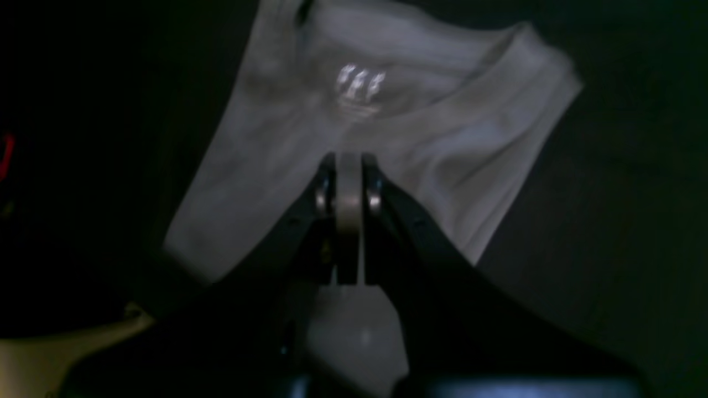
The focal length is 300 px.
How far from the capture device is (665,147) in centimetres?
15.8

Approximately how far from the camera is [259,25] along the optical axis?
0.24m

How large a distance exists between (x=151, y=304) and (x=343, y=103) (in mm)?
232

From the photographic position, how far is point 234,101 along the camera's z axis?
24.4 cm

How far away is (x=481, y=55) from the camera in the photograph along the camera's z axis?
18.9 centimetres

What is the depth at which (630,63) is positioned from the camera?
165 mm

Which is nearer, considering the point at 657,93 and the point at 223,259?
the point at 657,93

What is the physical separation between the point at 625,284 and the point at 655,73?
11.5cm

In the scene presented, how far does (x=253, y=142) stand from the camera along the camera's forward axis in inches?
9.25

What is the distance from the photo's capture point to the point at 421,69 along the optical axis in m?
0.20

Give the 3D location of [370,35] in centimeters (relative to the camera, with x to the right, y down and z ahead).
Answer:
(1.1, -11.5, 21.2)

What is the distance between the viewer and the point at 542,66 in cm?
17.8

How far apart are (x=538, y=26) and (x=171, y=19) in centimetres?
29.8

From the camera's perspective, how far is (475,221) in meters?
0.18

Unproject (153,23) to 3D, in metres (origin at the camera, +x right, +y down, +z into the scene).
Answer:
(-0.187, -0.164, 0.279)

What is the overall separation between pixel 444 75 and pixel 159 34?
0.26 metres

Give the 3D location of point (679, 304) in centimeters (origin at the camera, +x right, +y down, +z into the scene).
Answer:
(16.5, 5.4, 15.1)

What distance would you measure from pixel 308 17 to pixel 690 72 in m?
0.23

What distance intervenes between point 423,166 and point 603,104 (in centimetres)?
10.4

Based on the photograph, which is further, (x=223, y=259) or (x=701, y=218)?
(x=223, y=259)
